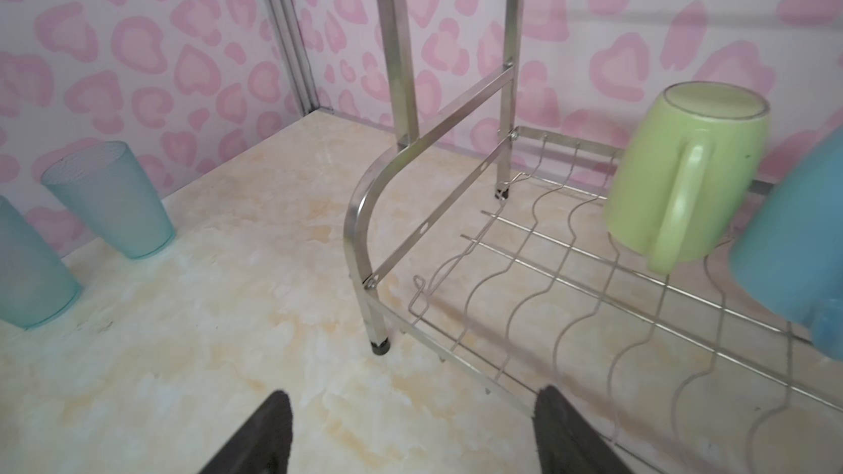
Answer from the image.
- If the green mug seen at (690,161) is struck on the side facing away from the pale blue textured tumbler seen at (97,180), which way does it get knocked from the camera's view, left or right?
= left
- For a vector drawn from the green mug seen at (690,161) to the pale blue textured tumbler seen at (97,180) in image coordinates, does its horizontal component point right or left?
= left
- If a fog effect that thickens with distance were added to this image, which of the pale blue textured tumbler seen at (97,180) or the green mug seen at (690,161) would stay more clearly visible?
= the green mug
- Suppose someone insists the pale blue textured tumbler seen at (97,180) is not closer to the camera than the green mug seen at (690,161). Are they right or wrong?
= right
